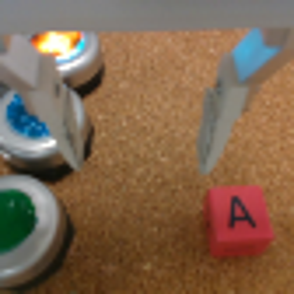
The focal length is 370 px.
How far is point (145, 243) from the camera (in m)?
0.25
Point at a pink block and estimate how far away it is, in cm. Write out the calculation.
Position in the image: (236, 218)
Edges: (208, 220), (267, 220)
Span in pixels = 267 - 208 = 59 px
True span ≈ 3.6 cm
Distance = focal length · true span / span in pixels = 370 · 3.6 / 59 = 22.6 cm
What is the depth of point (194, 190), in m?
0.27
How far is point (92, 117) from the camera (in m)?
0.31
